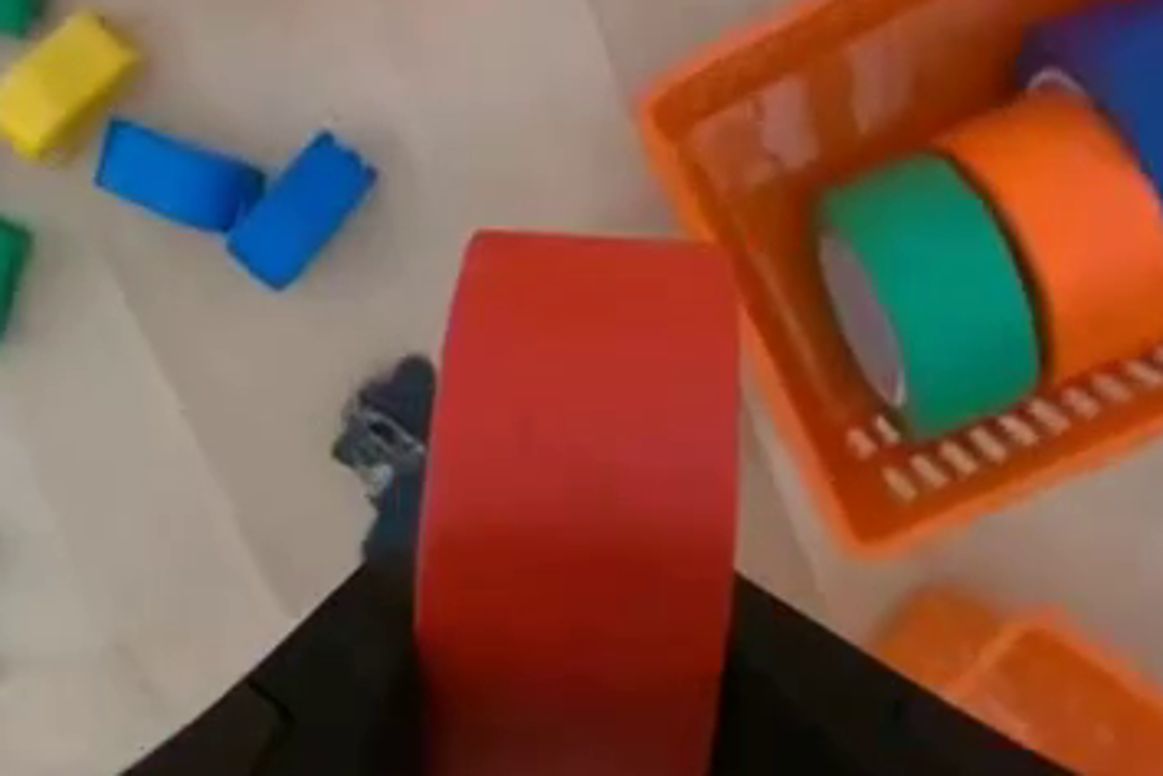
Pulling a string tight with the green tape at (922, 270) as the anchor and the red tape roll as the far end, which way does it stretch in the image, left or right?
Left

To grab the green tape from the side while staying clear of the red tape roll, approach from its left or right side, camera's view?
Right

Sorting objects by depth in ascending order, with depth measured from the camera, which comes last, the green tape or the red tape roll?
The green tape

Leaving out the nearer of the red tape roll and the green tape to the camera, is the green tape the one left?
Yes

